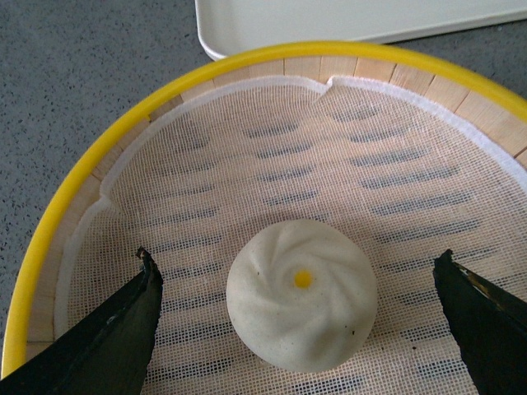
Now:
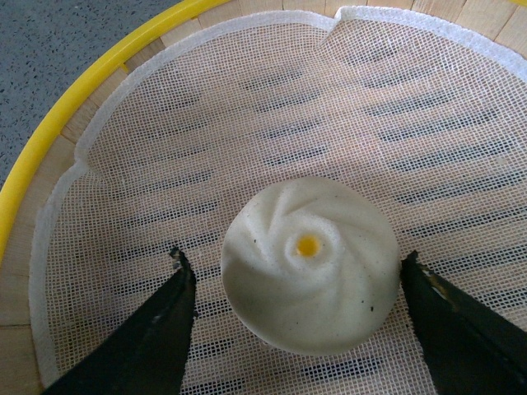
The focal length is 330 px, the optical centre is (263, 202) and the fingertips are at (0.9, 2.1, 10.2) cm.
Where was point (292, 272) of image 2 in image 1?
[289, 301]
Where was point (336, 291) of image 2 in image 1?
[324, 318]
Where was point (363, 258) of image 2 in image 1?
[347, 291]
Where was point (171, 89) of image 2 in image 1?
[185, 135]
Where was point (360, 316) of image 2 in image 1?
[343, 339]
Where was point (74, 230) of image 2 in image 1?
[93, 256]
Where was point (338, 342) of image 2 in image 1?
[325, 361]
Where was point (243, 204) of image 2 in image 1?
[244, 239]
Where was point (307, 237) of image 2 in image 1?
[302, 272]
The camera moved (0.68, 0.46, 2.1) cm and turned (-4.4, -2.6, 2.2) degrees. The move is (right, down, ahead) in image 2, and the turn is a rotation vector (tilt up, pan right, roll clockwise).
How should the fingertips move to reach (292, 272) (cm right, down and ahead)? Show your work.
In image 1: (289, 301)
Lens distortion: small
Without the rotation = (289, 301) rotated by (4.4, 2.6, -2.2) degrees = (307, 273)
Parallax in x = 307 - 292 = 15 px
Pixels from centre = 307 - 263 = 44 px
Depth = (focal length × move right - pixels from centre × move ahead) / parallax = (330 × 0.68 - 44 × 2.1) / 15 = (224.4 - 92.4) / 15 = 132 / 15 = 8.8 cm
Right of the camera = (x - centre x) × depth / focal length = (292 - 263) × 8.8 / 330 = 0.8 cm
Down from the camera = (y - centre y) × depth / focal length = (272 - 202) × 8.8 / 330 = 1.9 cm
From the fingertips = (right, down, depth) - fingertips = (0.8, 1.9, 8.8) - (0.9, 2.1, 10.2) = (-0.1, -0.2, -1.4) cm
If I closed now, would that point be between the fingertips? yes
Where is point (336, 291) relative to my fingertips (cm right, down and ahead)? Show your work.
In image 1: (324, 318)
Lens distortion: small
Without the rotation = (324, 318) rotated by (4.4, 2.6, -2.2) degrees = (342, 289)
Parallax in x = 342 - 336 = 6 px, too small to triangulate
Estimated depth ≈ 8.5 cm
Right of the camera = (x - centre x) × depth / focal length = (336 - 263) × 8.5 / 330 = 1.9 cm
Down from the camera = (y - centre y) × depth / focal length = (291 - 202) × 8.5 / 330 = 2.3 cm
From the fingertips = (right, down, depth) - fingertips = (1.9, 2.3, 8.5) - (0.9, 2.1, 10.2) = (1.0, 0.2, -1.7) cm
If I closed now, would that point be between the fingertips? yes
